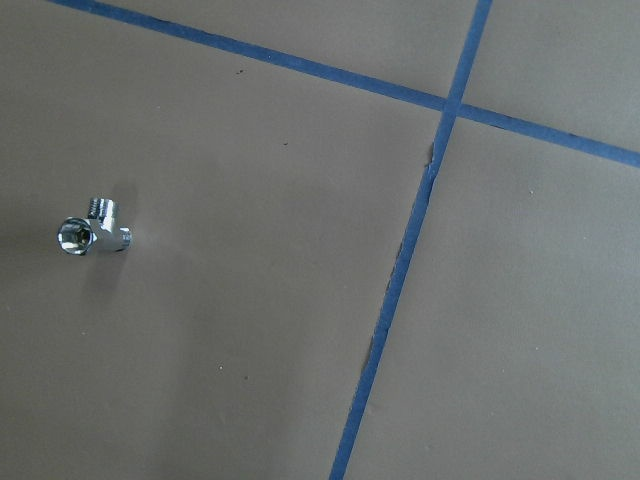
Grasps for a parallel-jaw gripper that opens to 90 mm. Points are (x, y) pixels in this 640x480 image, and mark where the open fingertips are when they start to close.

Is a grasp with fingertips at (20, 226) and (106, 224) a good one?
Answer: No

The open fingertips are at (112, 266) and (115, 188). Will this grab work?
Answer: Yes

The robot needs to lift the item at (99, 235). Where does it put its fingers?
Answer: [[63, 207], [145, 250]]

